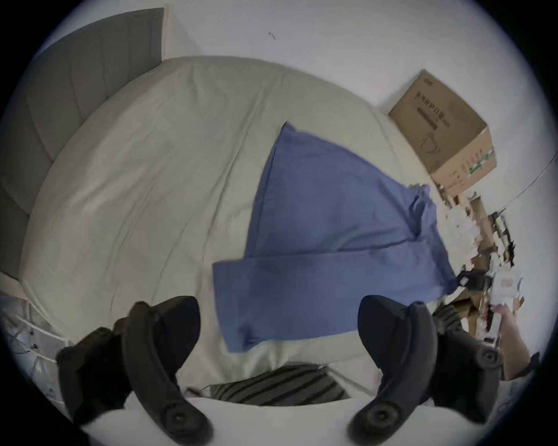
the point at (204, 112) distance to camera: 28.1 cm
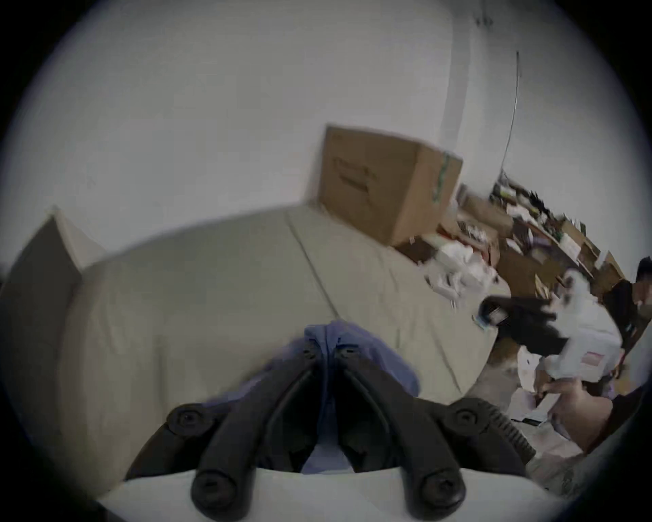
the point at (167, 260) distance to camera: 58.8 cm
